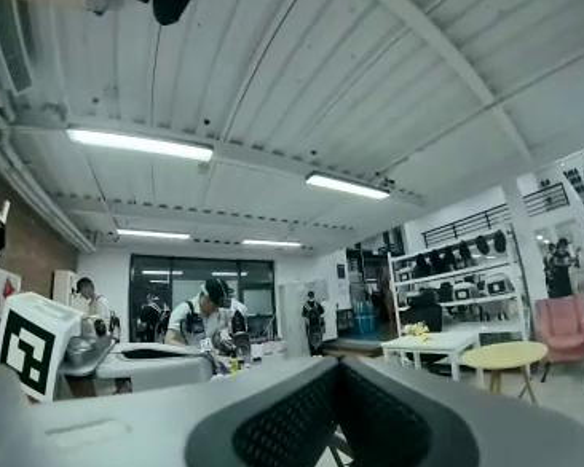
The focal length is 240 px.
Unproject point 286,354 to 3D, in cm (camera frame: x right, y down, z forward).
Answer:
(-20.3, 284.7, 536.1)

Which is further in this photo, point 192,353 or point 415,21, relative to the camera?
point 415,21

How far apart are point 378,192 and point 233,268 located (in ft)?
14.14

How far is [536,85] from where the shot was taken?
110.4cm

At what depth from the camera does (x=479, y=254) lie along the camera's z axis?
2.51 meters

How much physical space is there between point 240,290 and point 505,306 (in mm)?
5740

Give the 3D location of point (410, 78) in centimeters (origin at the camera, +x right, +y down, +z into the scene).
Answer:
(90.3, -126.9, 159.0)

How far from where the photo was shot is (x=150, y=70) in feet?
5.01

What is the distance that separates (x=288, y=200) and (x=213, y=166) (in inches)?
53.37

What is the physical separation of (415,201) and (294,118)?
2578mm

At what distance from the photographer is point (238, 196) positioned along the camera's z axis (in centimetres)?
368.9

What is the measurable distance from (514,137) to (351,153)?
185.6cm

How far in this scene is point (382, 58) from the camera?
145.1 cm

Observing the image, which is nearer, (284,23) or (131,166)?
(284,23)

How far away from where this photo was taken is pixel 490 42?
3.584ft

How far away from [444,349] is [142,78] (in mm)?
3179

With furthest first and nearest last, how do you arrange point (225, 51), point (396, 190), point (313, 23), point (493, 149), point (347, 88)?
point (396, 190)
point (493, 149)
point (347, 88)
point (225, 51)
point (313, 23)

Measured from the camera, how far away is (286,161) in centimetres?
266.3

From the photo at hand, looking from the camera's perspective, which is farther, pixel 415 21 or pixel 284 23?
pixel 284 23

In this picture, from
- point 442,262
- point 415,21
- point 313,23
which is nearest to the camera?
point 415,21

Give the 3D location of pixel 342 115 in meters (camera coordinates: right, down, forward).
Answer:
(0.435, -1.102, 2.075)

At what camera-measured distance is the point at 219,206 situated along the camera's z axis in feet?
13.07

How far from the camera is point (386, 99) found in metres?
1.84
